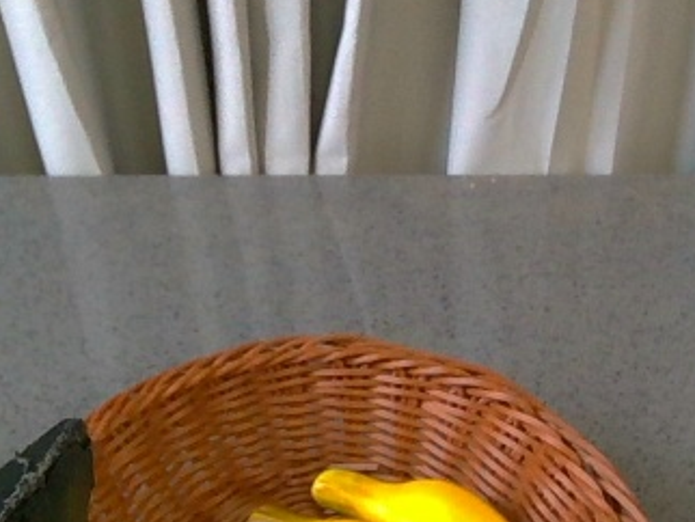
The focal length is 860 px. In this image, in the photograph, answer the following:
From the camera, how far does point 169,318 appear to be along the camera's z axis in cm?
52.1

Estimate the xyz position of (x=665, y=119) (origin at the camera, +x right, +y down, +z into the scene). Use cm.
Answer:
(23.9, -10.6, 63.4)

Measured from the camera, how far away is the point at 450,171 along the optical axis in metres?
0.66

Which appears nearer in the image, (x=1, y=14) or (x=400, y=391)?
(x=400, y=391)

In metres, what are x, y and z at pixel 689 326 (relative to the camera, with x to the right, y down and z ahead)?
(0.199, 0.038, 0.492)

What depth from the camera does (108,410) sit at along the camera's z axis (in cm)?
35.4

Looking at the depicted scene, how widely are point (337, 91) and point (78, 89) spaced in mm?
195

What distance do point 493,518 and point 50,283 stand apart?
1.142 feet

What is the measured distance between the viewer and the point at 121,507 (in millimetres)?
350

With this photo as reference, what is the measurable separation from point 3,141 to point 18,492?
683mm

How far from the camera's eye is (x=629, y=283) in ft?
1.74

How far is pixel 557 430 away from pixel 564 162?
0.35m

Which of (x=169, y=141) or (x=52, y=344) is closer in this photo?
(x=52, y=344)

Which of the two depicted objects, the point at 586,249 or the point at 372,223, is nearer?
the point at 586,249

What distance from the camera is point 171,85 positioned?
63.0 centimetres

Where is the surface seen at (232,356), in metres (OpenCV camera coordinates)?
(-0.050, 0.042, 0.378)

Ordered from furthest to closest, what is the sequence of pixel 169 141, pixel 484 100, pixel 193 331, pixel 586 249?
pixel 169 141 > pixel 484 100 > pixel 586 249 > pixel 193 331

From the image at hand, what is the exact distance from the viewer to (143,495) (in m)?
0.36

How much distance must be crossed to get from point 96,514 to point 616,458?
9.36 inches

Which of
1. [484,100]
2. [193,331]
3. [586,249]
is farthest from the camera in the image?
[484,100]

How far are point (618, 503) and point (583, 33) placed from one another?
0.36 m

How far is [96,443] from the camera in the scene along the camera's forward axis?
34.3cm

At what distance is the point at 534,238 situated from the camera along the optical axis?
579mm
